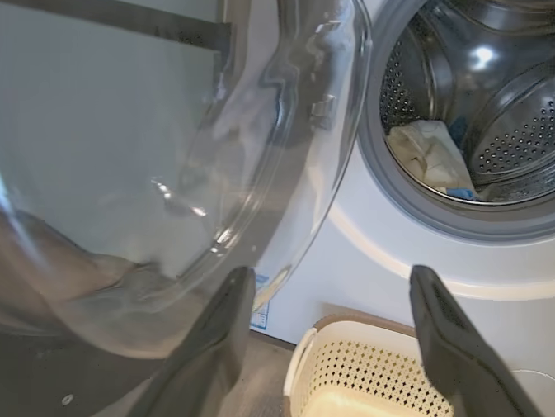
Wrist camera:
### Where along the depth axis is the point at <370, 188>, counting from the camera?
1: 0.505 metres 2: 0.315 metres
1

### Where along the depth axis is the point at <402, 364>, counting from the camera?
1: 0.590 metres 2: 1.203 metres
1

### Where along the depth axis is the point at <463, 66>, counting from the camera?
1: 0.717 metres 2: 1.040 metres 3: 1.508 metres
1

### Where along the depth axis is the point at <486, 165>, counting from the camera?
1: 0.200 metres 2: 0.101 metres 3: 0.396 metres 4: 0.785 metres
4

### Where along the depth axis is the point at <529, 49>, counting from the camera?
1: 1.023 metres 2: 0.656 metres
2

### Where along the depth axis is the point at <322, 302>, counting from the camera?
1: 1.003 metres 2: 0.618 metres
2

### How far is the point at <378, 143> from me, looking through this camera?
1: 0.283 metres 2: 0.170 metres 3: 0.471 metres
3

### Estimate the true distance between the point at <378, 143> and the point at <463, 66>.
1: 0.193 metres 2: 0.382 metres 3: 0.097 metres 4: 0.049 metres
2

